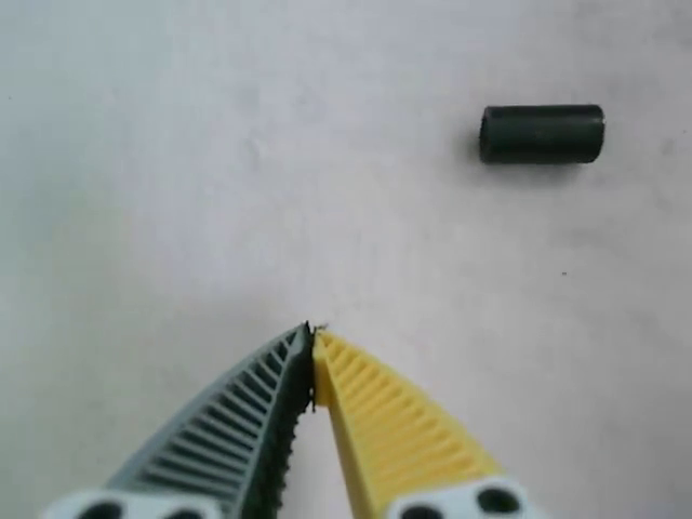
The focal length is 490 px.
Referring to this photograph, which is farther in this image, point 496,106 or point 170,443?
point 496,106

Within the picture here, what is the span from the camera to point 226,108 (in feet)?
0.629

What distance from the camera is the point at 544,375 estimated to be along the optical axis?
15.3 cm

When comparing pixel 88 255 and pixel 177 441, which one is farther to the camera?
pixel 88 255

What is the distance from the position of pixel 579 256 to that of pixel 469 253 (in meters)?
0.034

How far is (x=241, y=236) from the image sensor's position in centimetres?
18.0

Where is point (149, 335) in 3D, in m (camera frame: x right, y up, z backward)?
(-0.072, -0.027, -0.177)

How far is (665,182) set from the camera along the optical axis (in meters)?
0.159

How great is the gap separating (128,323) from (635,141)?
0.188 metres

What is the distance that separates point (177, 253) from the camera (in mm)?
182

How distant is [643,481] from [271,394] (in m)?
0.114

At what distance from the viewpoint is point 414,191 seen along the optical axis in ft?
0.563

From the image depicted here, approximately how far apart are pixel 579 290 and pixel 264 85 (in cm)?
13.6

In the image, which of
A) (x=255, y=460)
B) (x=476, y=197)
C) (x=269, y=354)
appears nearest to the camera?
(x=255, y=460)

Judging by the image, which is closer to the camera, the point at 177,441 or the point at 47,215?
the point at 177,441

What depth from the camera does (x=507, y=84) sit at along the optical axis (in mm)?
171

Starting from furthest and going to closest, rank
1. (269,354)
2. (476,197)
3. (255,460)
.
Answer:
(476,197) > (269,354) > (255,460)

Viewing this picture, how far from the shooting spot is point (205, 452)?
0.282 ft

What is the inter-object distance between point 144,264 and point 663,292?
177mm

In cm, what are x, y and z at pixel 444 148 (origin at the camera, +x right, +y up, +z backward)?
(3.4, 4.0, -17.1)

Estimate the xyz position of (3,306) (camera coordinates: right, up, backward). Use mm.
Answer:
(-135, -17, -191)

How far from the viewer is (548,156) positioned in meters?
0.156

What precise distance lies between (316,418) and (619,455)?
3.59 inches
